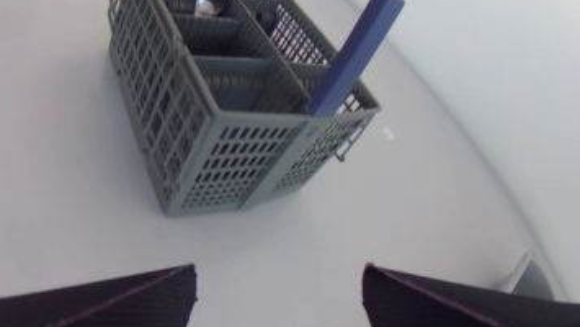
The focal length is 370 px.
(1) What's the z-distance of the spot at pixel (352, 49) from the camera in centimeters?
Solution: Approx. 19.7 cm
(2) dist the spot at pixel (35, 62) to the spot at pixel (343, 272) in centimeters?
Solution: Approx. 35.2 cm
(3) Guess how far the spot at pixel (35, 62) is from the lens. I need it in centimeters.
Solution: Approx. 28.6 cm
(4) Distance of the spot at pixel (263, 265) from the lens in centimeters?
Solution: Approx. 28.5 cm
